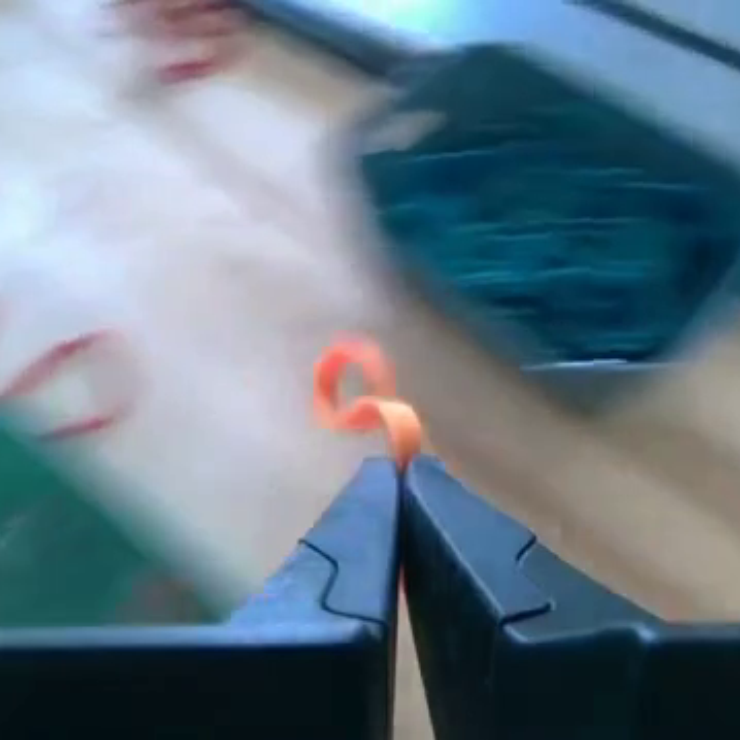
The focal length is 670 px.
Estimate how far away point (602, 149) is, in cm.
26.8
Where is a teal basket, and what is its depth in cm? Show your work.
Pixel: (561, 219)
Endpoints: (396, 95), (709, 330)
Size in pixels = √((709 - 396)² + (330 - 95)²) = 391 px
True size ≈ 15.2 cm
Distance = focal length · true size / size in pixels = 670 · 15.2 / 391 = 26.0 cm
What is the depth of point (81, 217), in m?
0.34
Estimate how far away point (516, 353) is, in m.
0.24
